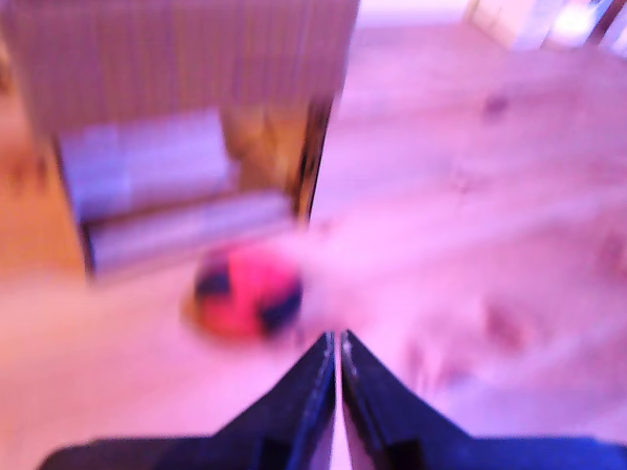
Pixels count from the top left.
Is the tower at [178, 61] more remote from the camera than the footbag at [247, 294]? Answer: no
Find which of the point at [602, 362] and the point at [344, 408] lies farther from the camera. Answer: the point at [602, 362]
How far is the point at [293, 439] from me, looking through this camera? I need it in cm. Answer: 7.4 centimeters
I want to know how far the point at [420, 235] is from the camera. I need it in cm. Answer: 31.9 centimeters
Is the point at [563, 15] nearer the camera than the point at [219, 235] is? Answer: no
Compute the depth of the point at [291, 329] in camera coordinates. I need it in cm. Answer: 25.8 centimeters
